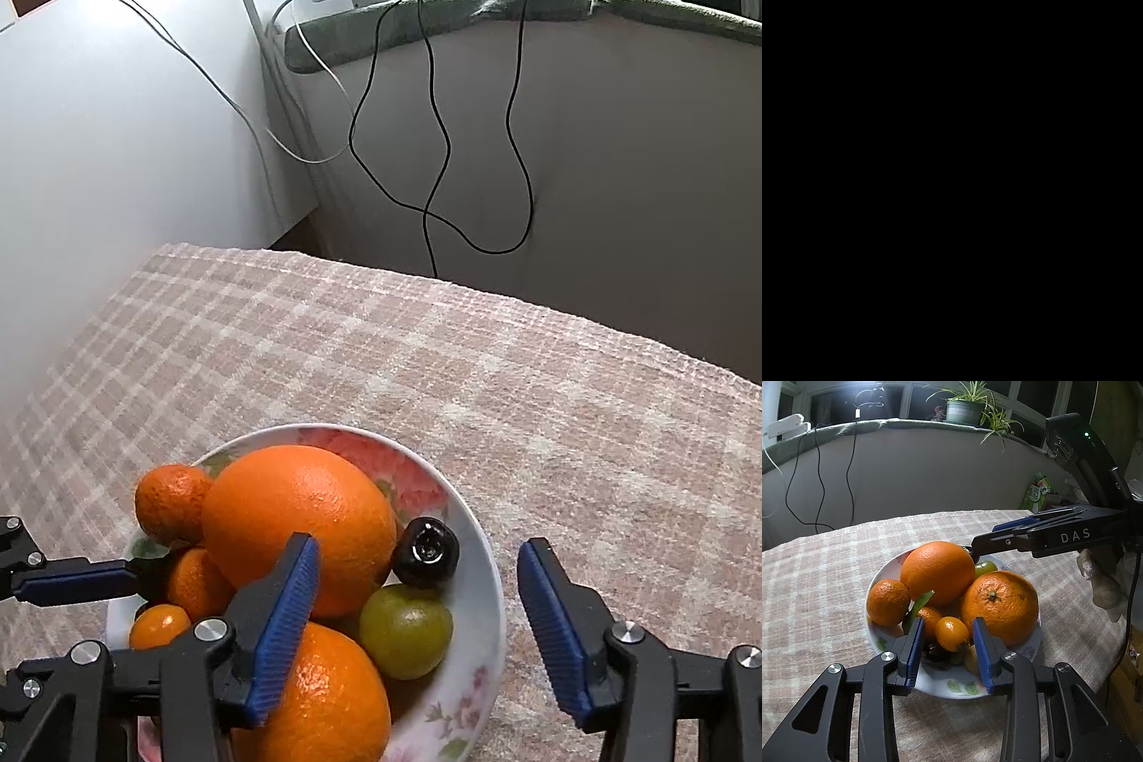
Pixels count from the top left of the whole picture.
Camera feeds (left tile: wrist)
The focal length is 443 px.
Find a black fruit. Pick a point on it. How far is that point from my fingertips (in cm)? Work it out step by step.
Where the fingertips would meet: pixel (419, 554), depth ≈ 12.9 cm
Black fruit: pixel (428, 552), depth ≈ 14.4 cm
Ahead = object depth - fingertip depth = 14.4 - 12.9 = 1.5 cm
Right of the fingertips ≈ 0.3 cm
Down from the fingertips ≈ 0.3 cm
Total distance = √(ahead² + right² + down²) = √(1.5² + 0.3² + 0.3²) = 1.6 cm
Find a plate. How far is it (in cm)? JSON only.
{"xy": [480, 554], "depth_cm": 15.1}
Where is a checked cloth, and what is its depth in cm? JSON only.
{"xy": [628, 425], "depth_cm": 20.3}
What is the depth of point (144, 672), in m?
0.064
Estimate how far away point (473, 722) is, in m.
0.119
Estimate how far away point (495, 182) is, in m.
0.475
